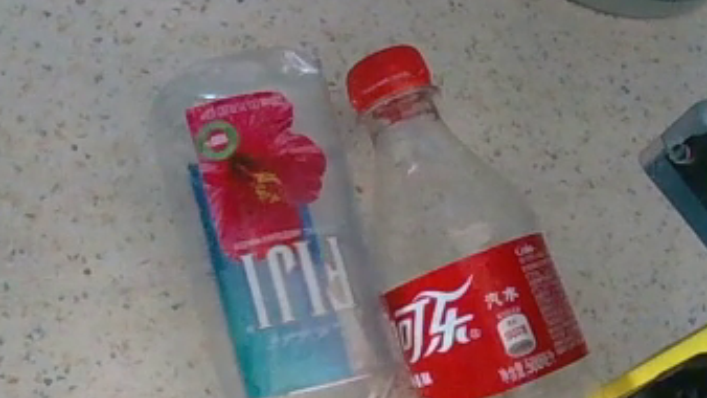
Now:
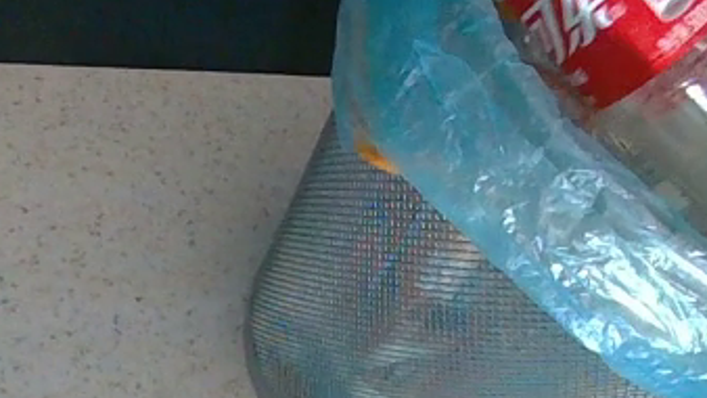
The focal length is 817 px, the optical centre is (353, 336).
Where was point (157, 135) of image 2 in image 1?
out of view
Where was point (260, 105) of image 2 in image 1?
out of view
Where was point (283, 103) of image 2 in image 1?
out of view
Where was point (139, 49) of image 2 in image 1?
out of view
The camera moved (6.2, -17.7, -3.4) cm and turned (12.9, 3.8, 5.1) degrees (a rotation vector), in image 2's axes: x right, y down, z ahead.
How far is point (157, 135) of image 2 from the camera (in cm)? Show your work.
Same point in image 1: out of view, so can't triangulate
Depth by eye ≈ 51.0 cm
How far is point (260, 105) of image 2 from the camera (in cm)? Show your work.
Same point in image 1: out of view, so can't triangulate
Depth by eye ≈ 55.4 cm
